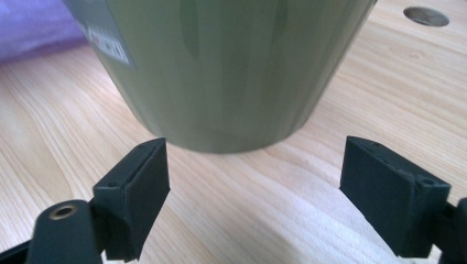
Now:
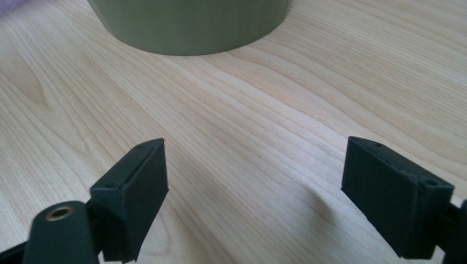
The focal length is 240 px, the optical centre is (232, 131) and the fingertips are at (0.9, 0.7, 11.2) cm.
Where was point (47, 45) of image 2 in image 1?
[76, 137]
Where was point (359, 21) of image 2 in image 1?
[387, 113]
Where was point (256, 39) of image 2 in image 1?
[290, 133]
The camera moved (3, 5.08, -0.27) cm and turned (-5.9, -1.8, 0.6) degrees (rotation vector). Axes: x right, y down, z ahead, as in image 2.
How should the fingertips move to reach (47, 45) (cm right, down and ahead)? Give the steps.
Match in image 1: (76, 137)
Lens distortion: small
Without the rotation = (76, 137) rotated by (5.9, 1.8, -0.6) degrees = (86, 114)
Shift in y = 114 - 45 = 69 px
Pixels from centre = 114 - 131 = -17 px
Depth = (focal length * move down - pixels from centre * move ahead) / shift = (240 * 5.08 - (-17) * (-0.27)) / 69 = (1219.2 - 4.59) / 69 = 1214.61 / 69 = 17.6 cm
Right of the camera: about -13.7 cm
Down from the camera: about -6.5 cm
From the fingertips = (right, down, depth) - fingertips = (-13.7, -6.5, 17.6) - (0.9, 0.7, 11.2) = (-14.6, -7.2, 6.4) cm
Between the fingers? no
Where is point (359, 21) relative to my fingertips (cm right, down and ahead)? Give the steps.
Match in image 1: (387, 113)
Lens distortion: small
Without the rotation = (387, 113) rotated by (5.9, 1.8, -0.6) degrees = (400, 85)
Shift in y = 85 - 21 = 64 px
Pixels from centre = 85 - 131 = -46 px
Depth = (focal length * move down - pixels from centre * move ahead) / shift = (240 * 5.08 - (-46) * (-0.27)) / 64 = (1219.2 - 12.42) / 64 = 1206.78 / 64 = 18.9 cm
Right of the camera: about 10.1 cm
Down from the camera: about -8.8 cm
From the fingertips = (right, down, depth) - fingertips = (10.1, -8.8, 18.9) - (0.9, 0.7, 11.2) = (9.2, -9.5, 7.7) cm
Between the fingers? no
